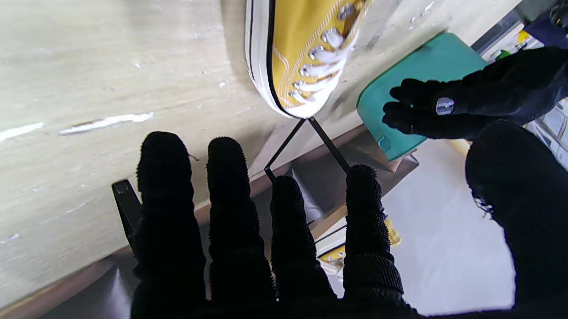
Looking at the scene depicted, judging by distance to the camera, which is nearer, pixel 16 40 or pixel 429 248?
pixel 16 40

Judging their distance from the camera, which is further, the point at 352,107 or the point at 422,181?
the point at 422,181

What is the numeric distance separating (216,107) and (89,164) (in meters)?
0.12

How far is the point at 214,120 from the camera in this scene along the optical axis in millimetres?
270

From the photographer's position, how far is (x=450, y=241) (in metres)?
0.73

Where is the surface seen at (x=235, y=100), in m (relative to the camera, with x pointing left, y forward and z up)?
(0.049, 0.263, 0.061)

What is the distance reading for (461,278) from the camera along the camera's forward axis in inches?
26.31

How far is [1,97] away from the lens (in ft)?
0.41

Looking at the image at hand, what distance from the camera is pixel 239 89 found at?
247 millimetres

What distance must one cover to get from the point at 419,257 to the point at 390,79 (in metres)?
0.47

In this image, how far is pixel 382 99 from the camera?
0.47 m

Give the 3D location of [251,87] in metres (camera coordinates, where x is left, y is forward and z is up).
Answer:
(0.033, 0.259, 0.073)

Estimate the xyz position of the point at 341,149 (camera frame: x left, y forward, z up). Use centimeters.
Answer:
(-17.6, 77.9, 3.2)

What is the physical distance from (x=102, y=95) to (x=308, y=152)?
1.849ft

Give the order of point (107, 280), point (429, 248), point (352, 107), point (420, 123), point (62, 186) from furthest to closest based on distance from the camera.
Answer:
point (429, 248) → point (352, 107) → point (107, 280) → point (420, 123) → point (62, 186)

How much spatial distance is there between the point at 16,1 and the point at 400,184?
2.749 feet

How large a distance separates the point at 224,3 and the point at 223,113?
12.4 cm

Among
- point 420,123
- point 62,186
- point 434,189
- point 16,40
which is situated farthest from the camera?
point 434,189

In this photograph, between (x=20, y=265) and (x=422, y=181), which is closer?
(x=20, y=265)

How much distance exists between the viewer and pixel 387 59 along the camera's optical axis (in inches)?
17.08

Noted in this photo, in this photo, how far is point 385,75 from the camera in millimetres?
476

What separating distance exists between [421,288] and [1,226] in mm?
741

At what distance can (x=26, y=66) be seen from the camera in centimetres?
12.1
